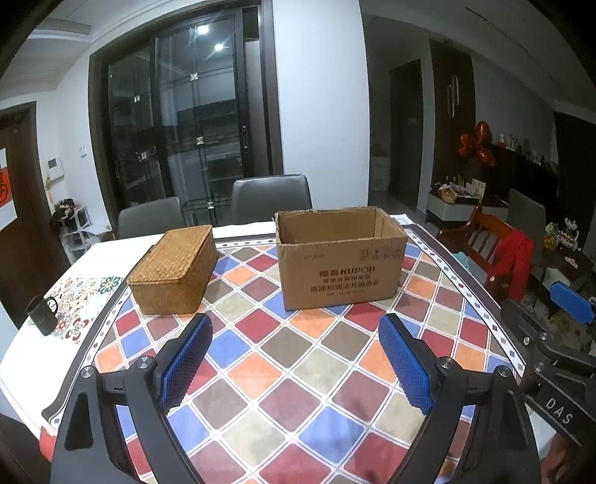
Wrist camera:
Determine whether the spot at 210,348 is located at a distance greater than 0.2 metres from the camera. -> yes
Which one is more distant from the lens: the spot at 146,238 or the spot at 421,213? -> the spot at 421,213
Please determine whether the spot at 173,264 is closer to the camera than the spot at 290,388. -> no
